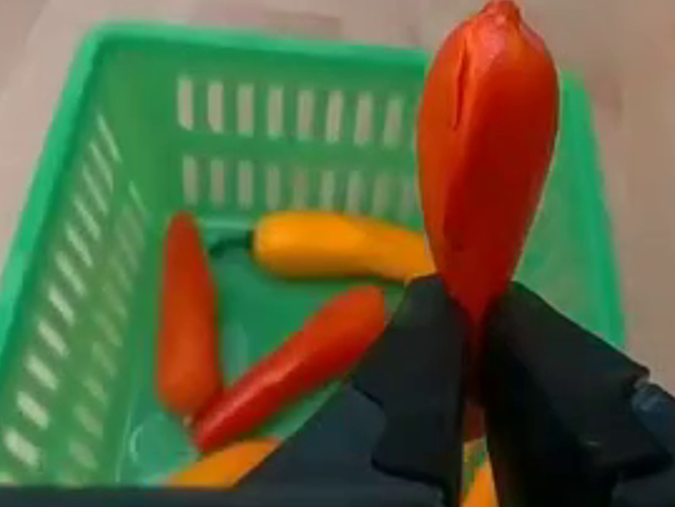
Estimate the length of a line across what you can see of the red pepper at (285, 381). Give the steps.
Actual size ≈ 5.4 cm
Edge pixels: (205, 451), (383, 297)
Size in pixels = √((383 − 205)² + (451 − 297)²) = 235 px
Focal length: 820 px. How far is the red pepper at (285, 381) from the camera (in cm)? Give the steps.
Distance from the camera = focal length × actual size / size in pixels = 820 × 5.4 / 235 = 18.8 cm
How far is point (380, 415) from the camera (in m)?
0.069
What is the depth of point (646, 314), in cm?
21.9
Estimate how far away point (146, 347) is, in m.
0.194
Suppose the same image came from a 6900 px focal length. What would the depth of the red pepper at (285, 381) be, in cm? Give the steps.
Distance from the camera = focal length × actual size / size in pixels = 6900 × 5.4 / 235 = 158.6 cm
